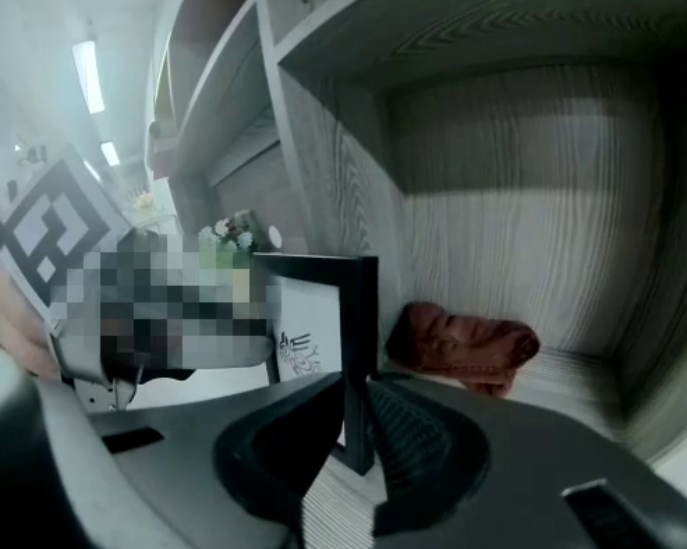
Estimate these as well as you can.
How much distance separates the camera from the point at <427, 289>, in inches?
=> 9.5 inches.
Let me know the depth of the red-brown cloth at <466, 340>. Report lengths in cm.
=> 18.6 centimetres.
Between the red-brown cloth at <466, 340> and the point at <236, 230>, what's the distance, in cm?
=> 46.7 centimetres.
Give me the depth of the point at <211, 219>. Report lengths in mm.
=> 600 millimetres.
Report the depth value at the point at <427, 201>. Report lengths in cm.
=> 20.0 centimetres.
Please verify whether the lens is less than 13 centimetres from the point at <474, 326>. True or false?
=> False.
